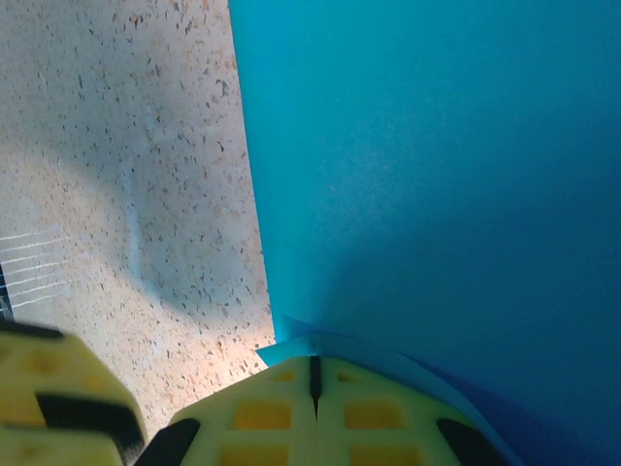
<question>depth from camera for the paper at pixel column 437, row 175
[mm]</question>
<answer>About 61 mm.</answer>
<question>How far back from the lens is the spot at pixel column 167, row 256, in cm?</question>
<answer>About 14.3 cm.</answer>
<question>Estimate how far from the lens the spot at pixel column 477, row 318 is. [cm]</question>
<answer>About 6.2 cm.</answer>
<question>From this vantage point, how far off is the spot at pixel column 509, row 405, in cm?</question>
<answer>About 6.2 cm.</answer>
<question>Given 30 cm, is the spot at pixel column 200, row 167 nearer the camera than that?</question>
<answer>Yes.</answer>
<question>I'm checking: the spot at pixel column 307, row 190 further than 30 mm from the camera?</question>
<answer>Yes.</answer>
